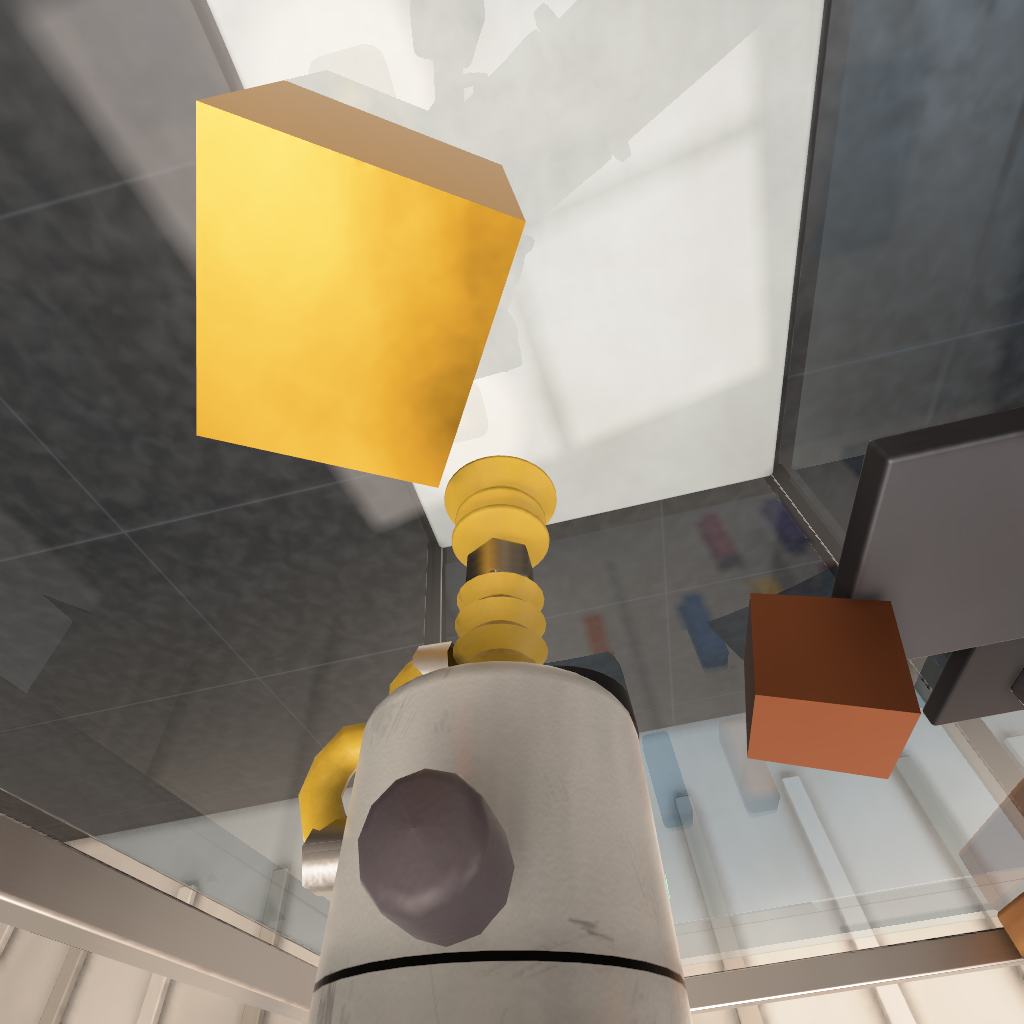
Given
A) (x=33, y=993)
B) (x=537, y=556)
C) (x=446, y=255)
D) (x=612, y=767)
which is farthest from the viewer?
(x=33, y=993)

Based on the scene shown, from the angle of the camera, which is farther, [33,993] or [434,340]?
[33,993]

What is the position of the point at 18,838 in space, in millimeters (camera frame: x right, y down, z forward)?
(-236, 156, 268)

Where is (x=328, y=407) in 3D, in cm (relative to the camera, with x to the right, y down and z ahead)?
(-3.3, -1.9, 10.1)

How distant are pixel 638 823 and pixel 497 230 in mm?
82

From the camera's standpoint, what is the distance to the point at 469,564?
107mm

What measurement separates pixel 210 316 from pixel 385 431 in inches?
1.30

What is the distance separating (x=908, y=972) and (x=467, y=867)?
0.85 metres

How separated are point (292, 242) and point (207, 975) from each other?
47.3cm

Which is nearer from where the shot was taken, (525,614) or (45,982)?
(525,614)

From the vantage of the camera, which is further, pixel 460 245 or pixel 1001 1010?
pixel 1001 1010

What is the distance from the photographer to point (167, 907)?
1.124ft

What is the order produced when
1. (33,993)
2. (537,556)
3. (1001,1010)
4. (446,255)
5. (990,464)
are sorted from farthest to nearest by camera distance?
(33,993) > (1001,1010) > (990,464) > (537,556) > (446,255)

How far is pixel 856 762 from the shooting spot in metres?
0.20

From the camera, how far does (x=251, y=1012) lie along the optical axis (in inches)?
64.49

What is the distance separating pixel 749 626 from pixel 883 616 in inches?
1.80

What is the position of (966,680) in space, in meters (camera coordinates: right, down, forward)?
(0.213, 0.079, 0.263)

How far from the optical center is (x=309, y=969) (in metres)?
0.47

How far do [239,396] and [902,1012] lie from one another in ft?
6.64

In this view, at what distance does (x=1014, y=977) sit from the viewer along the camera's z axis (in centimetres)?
138.4

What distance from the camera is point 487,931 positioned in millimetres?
50

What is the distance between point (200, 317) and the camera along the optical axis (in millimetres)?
89

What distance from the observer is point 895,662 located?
0.19 metres
